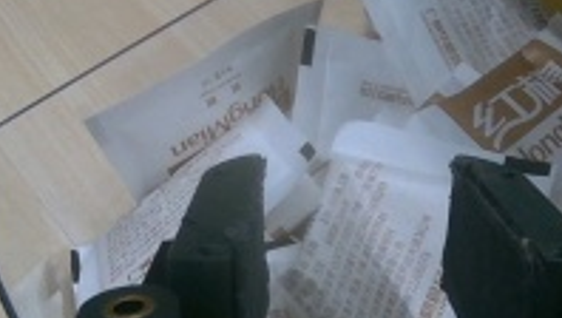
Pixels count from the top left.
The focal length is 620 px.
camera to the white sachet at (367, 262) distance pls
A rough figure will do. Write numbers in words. thirteen centimetres
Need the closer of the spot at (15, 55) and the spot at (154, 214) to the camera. the spot at (154, 214)
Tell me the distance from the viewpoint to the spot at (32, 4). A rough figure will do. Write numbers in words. twenty-six centimetres
